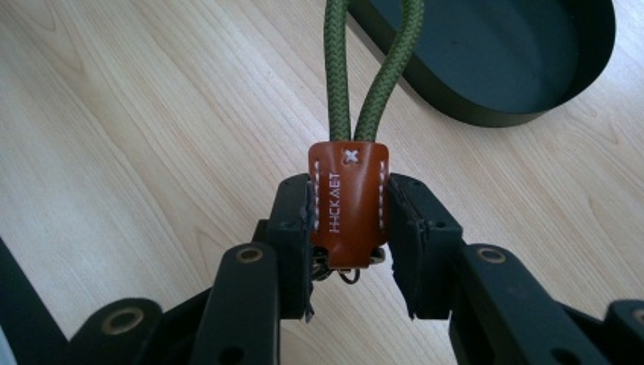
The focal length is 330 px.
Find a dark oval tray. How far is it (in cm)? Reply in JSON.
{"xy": [511, 55], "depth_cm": 25.2}
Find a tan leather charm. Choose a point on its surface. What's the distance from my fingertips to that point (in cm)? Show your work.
Where the fingertips would meet: pixel (347, 207), depth ≈ 11.2 cm
Tan leather charm: pixel (347, 163), depth ≈ 8.4 cm
Ahead = object depth − fingertip depth = 8.4 − 11.2 = -2.8 cm
Right of the fingertips ≈ -0.2 cm
Down from the fingertips ≈ -1.3 cm
Distance = √(ahead² + right² + down²) = √((-2.8)² + (-0.2)² + (-1.3)²) = 3.1 cm
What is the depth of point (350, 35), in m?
0.249
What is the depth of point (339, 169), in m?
0.084
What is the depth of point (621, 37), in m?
0.264
